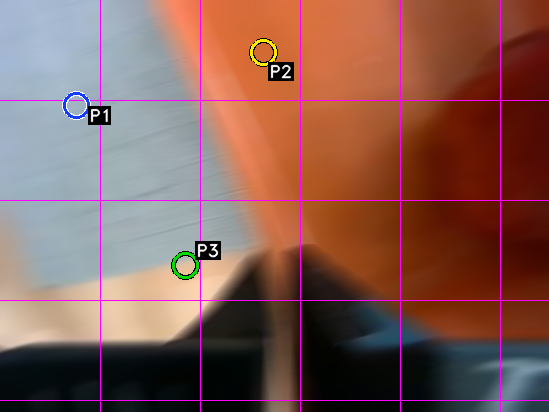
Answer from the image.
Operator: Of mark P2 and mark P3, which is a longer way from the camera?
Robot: mark P3
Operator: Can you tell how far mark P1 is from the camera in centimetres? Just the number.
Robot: 21.0
